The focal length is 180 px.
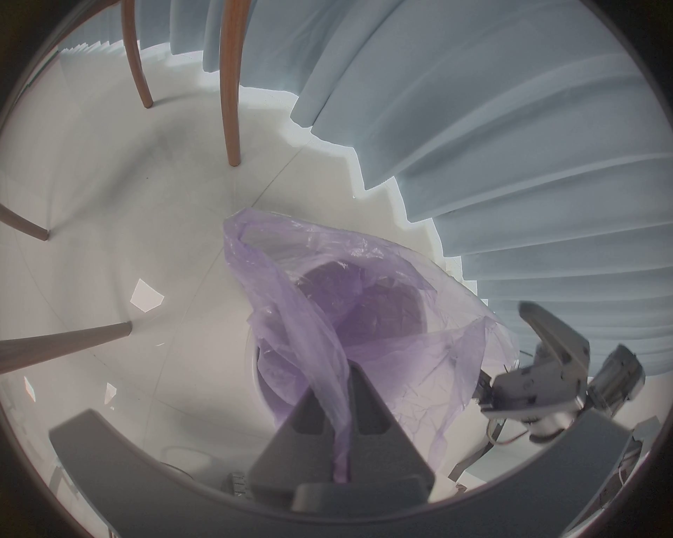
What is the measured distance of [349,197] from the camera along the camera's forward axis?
18.47 inches

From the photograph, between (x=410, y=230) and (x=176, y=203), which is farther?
(x=410, y=230)

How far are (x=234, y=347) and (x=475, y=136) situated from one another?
0.688m

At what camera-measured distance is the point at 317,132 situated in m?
0.381

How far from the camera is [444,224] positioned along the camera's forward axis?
21.61 inches

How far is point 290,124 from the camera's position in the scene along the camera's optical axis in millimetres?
395

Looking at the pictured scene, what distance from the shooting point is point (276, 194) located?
38.0 cm

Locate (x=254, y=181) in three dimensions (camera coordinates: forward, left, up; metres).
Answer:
(0.357, 0.184, 0.196)

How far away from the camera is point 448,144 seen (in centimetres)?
33.6

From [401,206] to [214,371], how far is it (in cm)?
68.0

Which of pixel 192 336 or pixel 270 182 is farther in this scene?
pixel 270 182

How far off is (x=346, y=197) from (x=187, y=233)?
38.5 centimetres

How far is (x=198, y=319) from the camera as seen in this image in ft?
0.970

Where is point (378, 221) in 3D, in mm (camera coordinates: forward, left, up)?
(511, -121, 140)

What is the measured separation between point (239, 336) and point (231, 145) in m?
0.375

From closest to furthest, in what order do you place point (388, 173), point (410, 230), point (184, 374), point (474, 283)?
point (184, 374)
point (388, 173)
point (410, 230)
point (474, 283)

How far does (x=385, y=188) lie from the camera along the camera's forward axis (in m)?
0.532

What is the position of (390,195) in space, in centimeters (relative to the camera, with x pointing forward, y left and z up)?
(53.9, -17.0, 23.5)

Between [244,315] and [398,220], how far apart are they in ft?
1.653

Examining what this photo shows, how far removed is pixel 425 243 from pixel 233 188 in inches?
23.85

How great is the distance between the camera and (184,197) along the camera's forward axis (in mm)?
288

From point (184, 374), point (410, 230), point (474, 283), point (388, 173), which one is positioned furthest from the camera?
point (474, 283)
